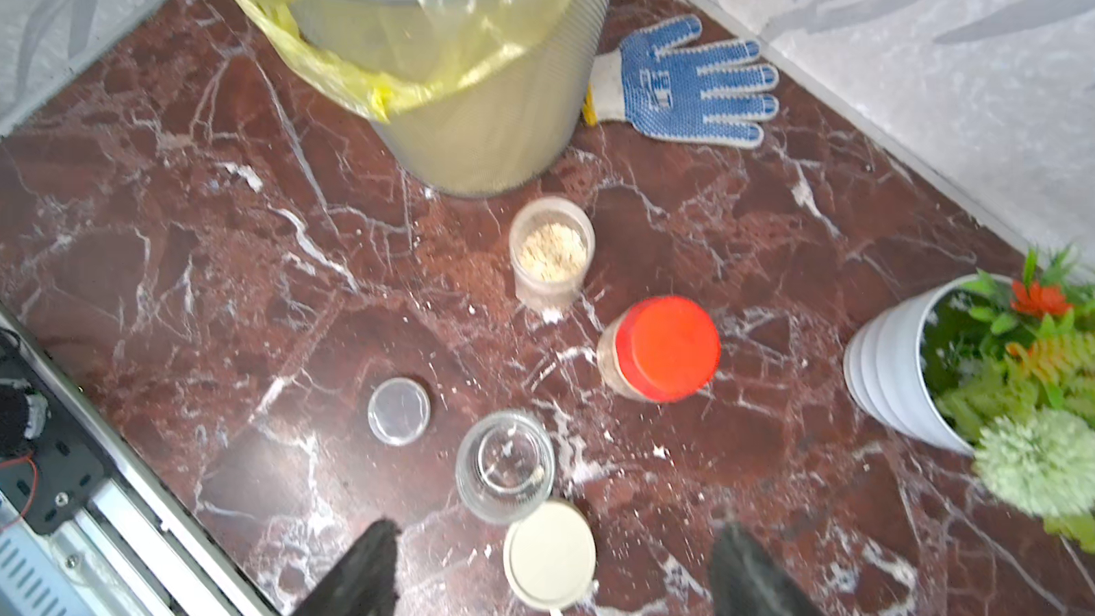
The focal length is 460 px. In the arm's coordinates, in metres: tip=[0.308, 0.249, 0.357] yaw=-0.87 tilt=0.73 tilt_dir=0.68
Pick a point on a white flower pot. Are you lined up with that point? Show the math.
White flower pot: at (890, 362)
Going straight down, the gripper lands at: (544, 444)
Gap right in the image ≈ 0.276 m
Gap up in the image ≈ 0.063 m
Image right, in the arm's axes = (cos(yaw), sin(yaw)) = (cos(-0.87), sin(-0.87)) = (0.645, -0.764)
Image up, in the arm's axes = (-sin(yaw), cos(yaw)) = (0.764, 0.645)
Move = gap right · image right + gap up · image up = 0.276 · (0.645, -0.764) + 0.063 · (0.764, 0.645) = (0.226, -0.170) m
Target = tip + move = (0.308, 0.249) + (0.226, -0.170) = (0.534, 0.079) m
Distance to move = √(0.226² + (-0.170)²) = 0.283 m
Lined up (within 0.02 m)? 0.283 ≥ 0.02, so no
